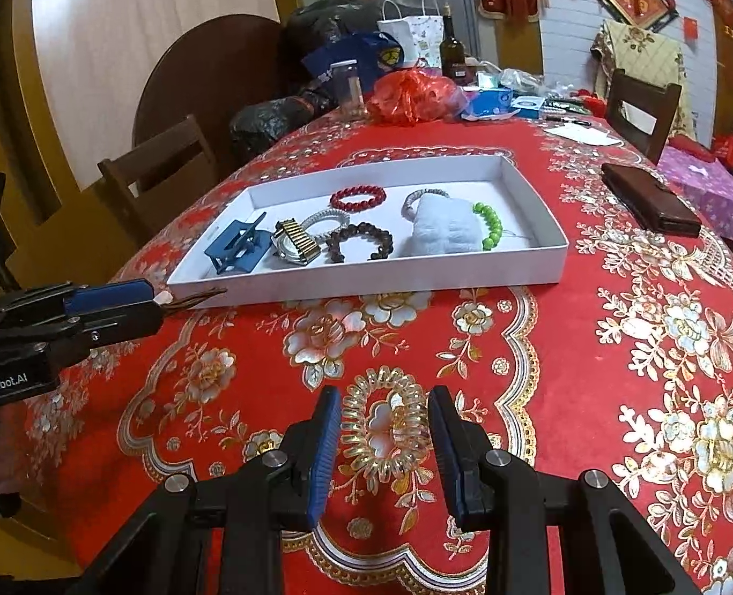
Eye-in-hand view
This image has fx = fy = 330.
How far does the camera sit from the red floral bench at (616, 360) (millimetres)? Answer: approx. 160 mm
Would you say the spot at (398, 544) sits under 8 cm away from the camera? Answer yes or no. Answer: no
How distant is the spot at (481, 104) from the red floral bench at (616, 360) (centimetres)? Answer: approx. 65.7 cm
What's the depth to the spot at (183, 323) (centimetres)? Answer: approx. 27.0 cm
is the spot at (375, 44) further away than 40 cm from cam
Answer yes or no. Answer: yes
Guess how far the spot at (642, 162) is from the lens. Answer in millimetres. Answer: approx. 399 mm
